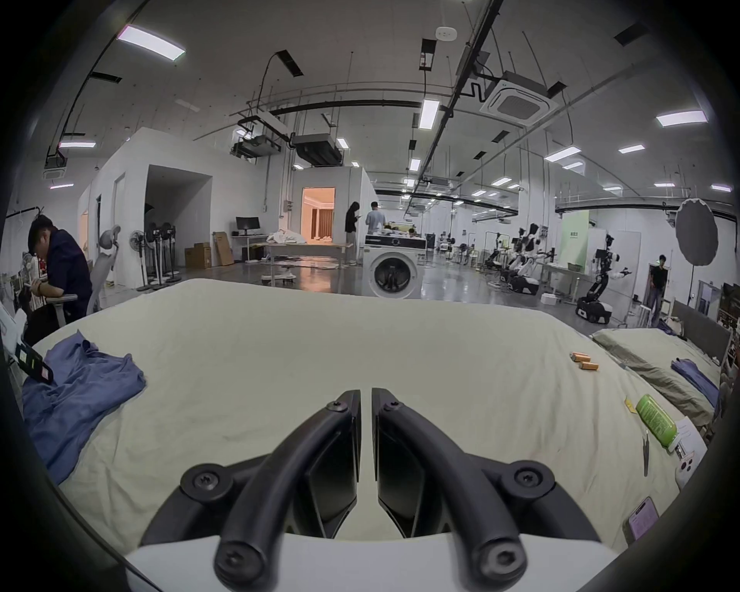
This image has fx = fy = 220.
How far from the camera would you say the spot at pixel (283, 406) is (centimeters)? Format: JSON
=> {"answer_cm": 31.1}
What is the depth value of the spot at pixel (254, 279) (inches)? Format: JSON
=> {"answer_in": 144.7}
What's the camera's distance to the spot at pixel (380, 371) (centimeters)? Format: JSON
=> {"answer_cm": 43.4}
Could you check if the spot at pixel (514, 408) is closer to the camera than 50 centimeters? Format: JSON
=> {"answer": true}
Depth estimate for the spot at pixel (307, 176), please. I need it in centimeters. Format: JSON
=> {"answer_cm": 641.0}
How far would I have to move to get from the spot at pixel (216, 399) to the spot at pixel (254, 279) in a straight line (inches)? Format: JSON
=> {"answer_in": 153.3}
